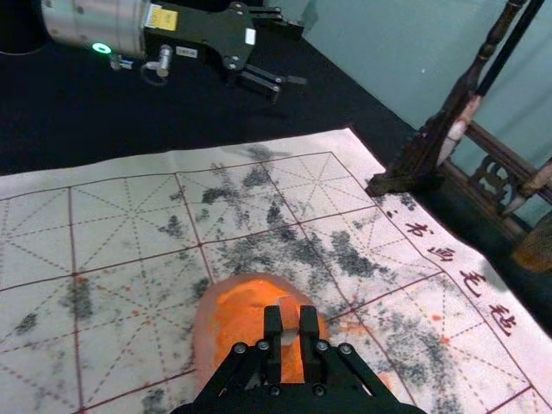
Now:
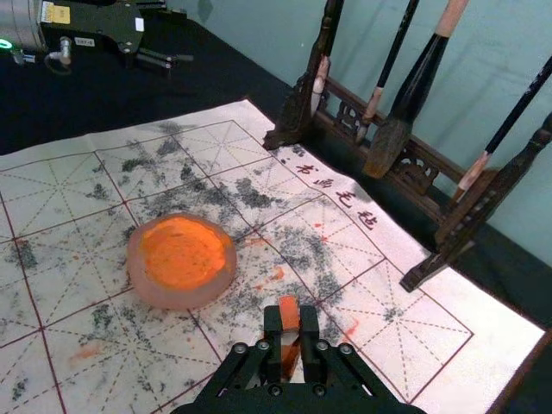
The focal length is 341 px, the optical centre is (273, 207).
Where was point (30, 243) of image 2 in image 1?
[90, 283]
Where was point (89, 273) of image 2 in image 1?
[147, 339]
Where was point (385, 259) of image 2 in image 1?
[530, 387]
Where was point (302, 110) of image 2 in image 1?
[424, 156]
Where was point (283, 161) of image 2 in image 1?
[389, 214]
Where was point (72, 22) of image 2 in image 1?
[176, 29]
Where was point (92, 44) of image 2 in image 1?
[194, 55]
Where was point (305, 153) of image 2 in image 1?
[417, 207]
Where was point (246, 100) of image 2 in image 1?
[347, 129]
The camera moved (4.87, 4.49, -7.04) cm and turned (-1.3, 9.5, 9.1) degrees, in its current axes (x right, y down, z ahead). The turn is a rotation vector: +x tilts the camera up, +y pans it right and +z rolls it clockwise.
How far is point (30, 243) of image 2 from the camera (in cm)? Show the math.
Same point in image 1: (90, 283)
Lens distortion: small
Without the rotation = (90, 283) rotated by (1.3, -9.5, -9.1) degrees = (27, 318)
Disparity in y = 318 − 243 = 75 px
Pixels from centre = 318 − 207 = 111 px
Depth = (focal length × move down − pixels from centre × move ahead) ÷ disparity = (341 × 4.49 − 111 × (-7.04)) ÷ 75 = (1531.09 − (-781.44)) ÷ 75 = 2312.53 ÷ 75 = 30.8 cm
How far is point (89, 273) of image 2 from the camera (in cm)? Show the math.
Same point in image 1: (147, 339)
Lens distortion: small
Without the rotation = (147, 339) rotated by (1.3, -9.5, -9.1) degrees = (104, 364)
Disparity in y = 364 − 273 = 91 px
Pixels from centre = 364 − 207 = 157 px
Depth = (focal length × move down − pixels from centre × move ahead) ÷ disparity = (341 × 4.49 − 157 × (-7.04)) ÷ 91 = (1531.09 − (-1105.28)) ÷ 91 = 2636.37 ÷ 91 = 29.0 cm
